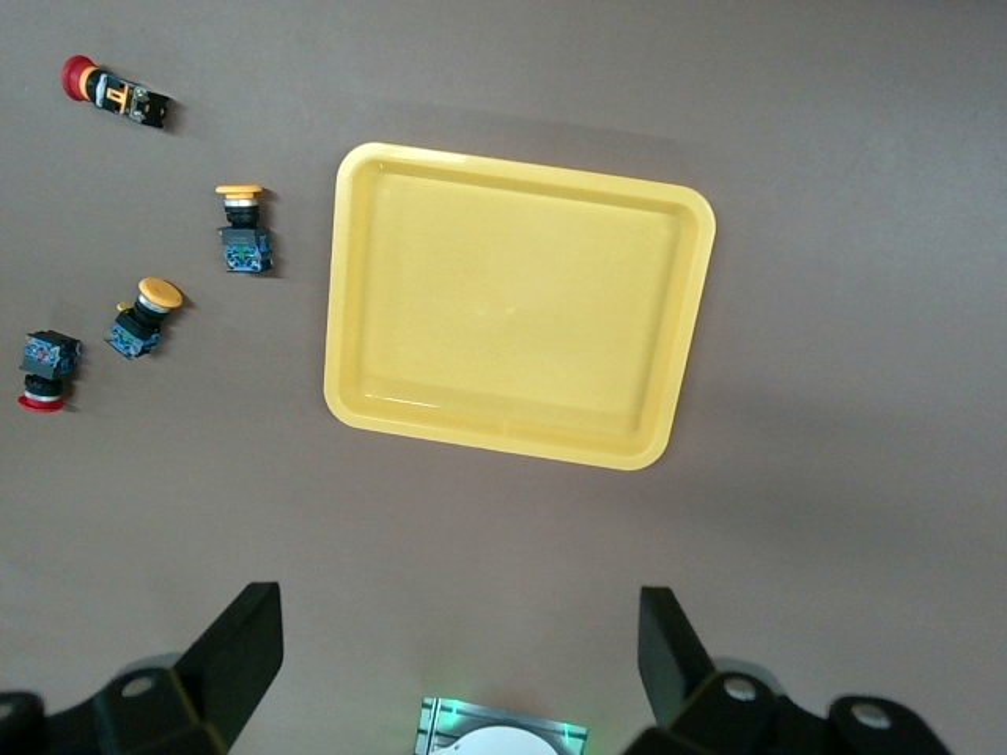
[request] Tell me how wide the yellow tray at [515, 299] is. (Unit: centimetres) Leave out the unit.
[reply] 33.4
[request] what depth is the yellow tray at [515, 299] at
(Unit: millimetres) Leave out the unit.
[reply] 581
